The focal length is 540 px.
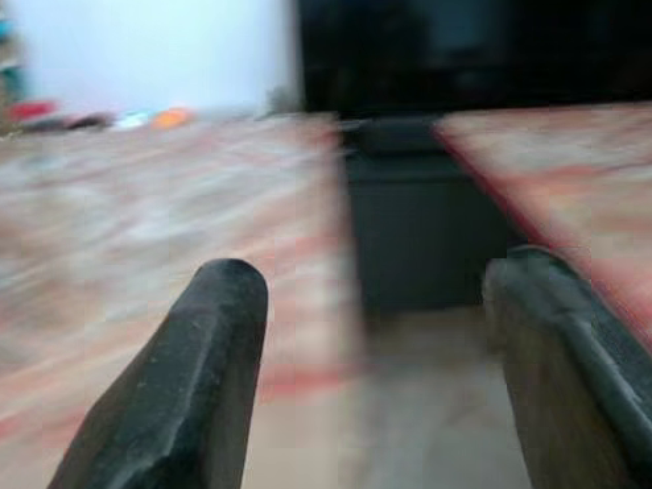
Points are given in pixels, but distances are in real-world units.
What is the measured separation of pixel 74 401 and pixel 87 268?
0.571 feet

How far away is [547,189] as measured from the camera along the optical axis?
0.490 m

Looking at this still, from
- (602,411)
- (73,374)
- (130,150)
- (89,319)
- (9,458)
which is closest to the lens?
(602,411)

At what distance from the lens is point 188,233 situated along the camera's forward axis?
45.4cm

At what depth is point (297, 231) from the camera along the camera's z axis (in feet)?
1.451

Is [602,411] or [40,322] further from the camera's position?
[40,322]

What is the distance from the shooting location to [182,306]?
0.266ft

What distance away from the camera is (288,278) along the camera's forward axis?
1.194 feet

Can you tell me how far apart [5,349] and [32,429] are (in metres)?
0.092

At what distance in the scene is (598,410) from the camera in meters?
0.060

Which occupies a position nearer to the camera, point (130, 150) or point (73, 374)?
point (73, 374)

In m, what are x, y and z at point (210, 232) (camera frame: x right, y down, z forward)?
(-0.096, -0.009, 0.451)

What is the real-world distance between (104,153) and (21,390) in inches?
23.92

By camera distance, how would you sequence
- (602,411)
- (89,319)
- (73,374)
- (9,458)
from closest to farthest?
(602,411) → (9,458) → (73,374) → (89,319)

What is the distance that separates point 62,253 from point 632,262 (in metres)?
0.434

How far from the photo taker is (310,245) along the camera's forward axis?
1.350 feet

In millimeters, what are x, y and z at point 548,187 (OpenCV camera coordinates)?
(208, -53, 495)

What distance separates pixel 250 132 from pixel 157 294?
51.0 cm

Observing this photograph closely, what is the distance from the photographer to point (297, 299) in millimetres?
341

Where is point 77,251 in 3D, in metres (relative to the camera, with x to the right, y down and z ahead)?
(-0.209, 0.006, 0.455)

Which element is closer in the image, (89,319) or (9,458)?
(9,458)

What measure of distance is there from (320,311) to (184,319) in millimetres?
254

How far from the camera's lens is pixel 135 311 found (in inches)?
13.45
